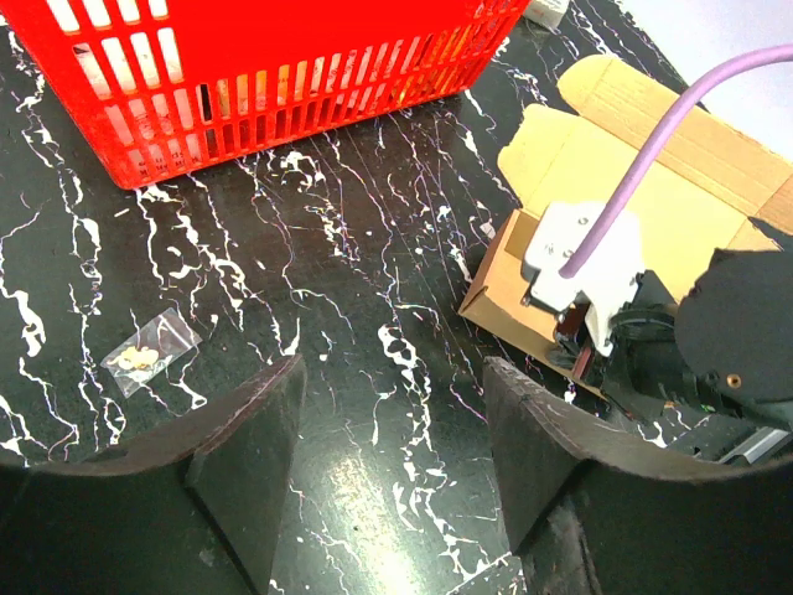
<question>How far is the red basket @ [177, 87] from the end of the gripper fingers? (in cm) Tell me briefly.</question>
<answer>approx 27.6 cm</answer>
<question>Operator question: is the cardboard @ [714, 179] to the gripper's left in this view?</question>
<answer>no</answer>
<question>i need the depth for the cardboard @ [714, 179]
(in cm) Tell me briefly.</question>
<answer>The camera is 39.0 cm from the cardboard @ [714, 179].</answer>
